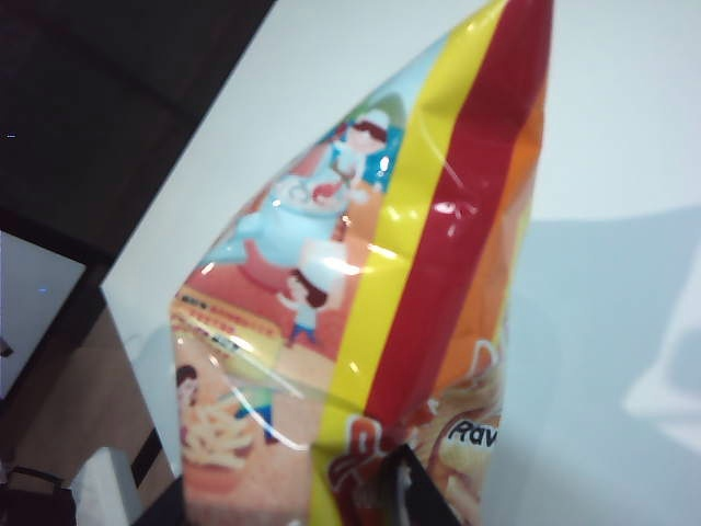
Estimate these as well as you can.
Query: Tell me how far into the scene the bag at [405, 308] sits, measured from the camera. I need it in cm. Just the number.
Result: 8.0
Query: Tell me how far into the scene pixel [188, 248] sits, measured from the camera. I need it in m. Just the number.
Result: 0.591
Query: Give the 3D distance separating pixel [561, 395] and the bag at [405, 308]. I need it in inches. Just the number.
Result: 7.6
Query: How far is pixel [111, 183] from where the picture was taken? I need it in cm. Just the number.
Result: 240.1
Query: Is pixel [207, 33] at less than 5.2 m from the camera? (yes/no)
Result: Yes.
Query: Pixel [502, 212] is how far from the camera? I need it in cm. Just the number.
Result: 8.5
